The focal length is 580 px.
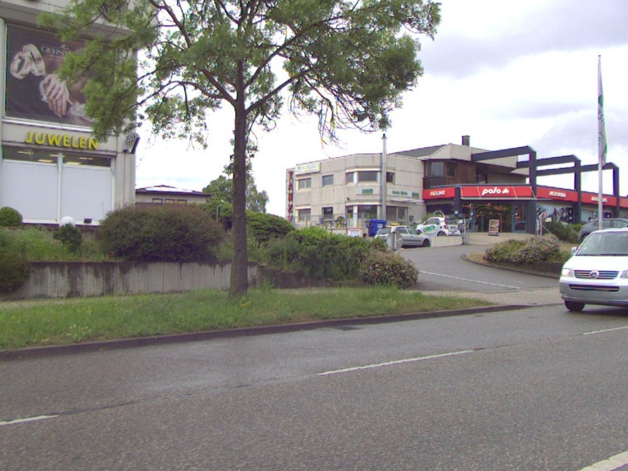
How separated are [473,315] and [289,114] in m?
6.29

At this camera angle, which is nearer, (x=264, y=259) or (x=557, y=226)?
(x=264, y=259)

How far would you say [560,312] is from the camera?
44.3ft

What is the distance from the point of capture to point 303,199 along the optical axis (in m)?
55.6

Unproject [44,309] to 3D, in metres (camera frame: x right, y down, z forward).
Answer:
(-4.79, 1.28, 9.82)

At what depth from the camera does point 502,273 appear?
2306 cm

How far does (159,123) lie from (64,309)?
612 centimetres

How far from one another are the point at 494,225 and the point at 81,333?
1699 inches

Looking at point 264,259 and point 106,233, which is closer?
point 106,233

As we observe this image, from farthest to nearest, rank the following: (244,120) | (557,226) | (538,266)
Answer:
(557,226) > (538,266) > (244,120)

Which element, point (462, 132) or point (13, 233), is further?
point (462, 132)

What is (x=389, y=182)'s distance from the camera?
51866mm

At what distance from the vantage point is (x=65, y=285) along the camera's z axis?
49.9 ft

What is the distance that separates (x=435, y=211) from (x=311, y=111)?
3055 centimetres

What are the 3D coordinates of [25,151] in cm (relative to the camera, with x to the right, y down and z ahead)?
(-1170, -327, 2218)

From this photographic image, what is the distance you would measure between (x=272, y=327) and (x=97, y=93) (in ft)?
20.4

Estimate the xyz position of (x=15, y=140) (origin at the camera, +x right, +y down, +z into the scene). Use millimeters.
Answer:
(-10593, -3260, 19401)

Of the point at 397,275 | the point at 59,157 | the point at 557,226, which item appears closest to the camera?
the point at 397,275

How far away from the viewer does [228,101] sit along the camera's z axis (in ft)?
38.9

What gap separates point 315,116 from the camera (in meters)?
14.1

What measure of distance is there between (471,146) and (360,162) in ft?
38.3

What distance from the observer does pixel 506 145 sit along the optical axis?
5274 cm

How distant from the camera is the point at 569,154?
56284 mm
